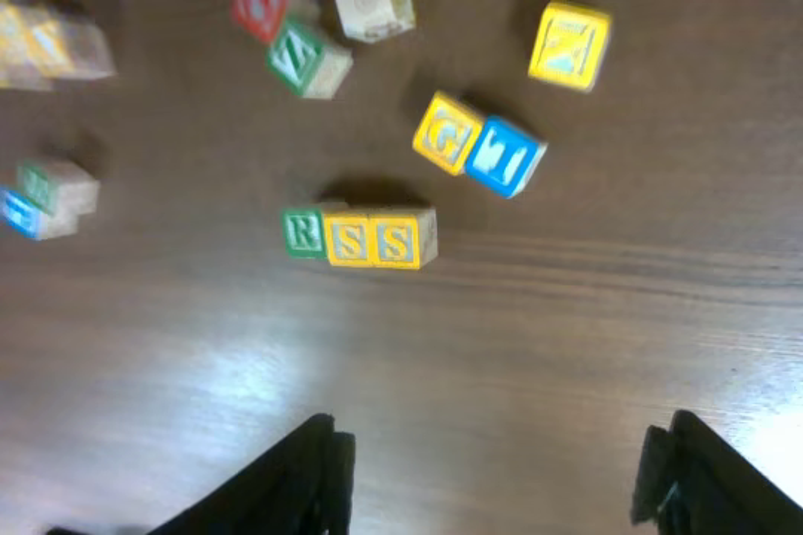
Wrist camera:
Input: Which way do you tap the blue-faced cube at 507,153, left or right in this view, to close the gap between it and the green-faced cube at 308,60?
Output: left
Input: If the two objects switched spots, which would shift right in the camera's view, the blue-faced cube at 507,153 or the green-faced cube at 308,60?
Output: the green-faced cube
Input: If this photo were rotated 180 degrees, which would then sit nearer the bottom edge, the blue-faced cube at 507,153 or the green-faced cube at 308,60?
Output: the green-faced cube
